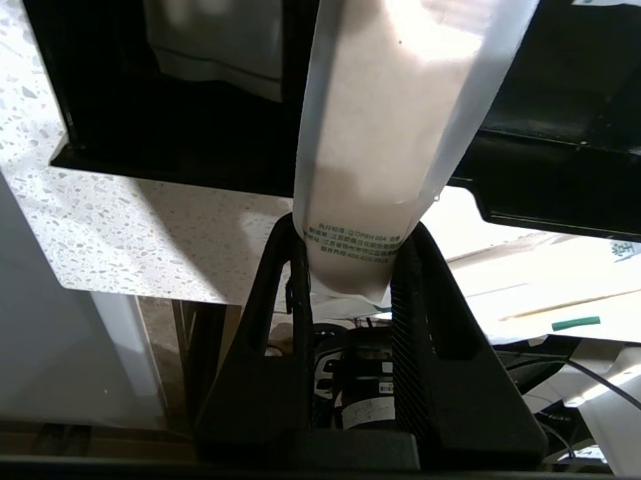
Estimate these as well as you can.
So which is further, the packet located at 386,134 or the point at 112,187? The point at 112,187
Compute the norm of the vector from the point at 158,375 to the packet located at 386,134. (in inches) Around 34in
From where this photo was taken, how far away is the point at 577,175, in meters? Around 0.16m
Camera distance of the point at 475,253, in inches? Around 10in
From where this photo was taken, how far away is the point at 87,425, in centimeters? Around 102cm
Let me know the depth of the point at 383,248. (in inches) Around 4in
